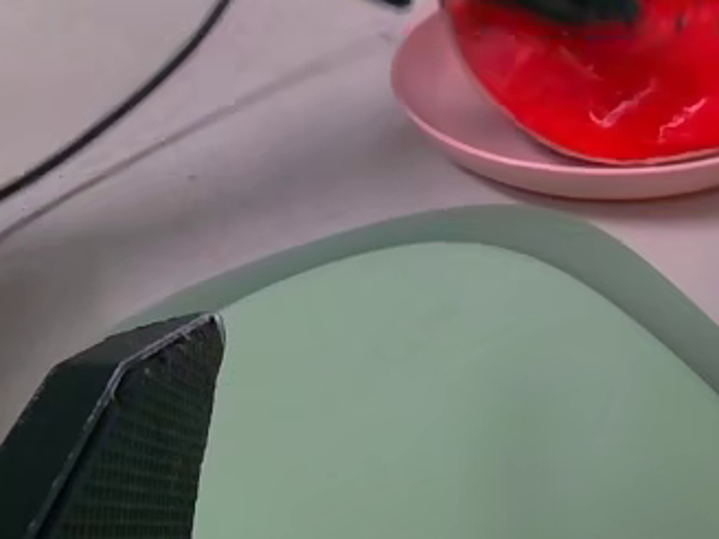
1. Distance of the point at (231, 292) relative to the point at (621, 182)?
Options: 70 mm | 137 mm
137 mm
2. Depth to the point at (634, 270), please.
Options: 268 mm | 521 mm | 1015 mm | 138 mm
268 mm
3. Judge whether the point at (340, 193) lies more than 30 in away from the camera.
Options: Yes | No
No
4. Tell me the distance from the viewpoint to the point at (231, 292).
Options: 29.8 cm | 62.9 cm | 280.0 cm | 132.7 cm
29.8 cm
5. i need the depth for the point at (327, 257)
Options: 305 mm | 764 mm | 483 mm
305 mm
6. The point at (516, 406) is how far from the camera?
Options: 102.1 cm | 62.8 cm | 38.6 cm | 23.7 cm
23.7 cm
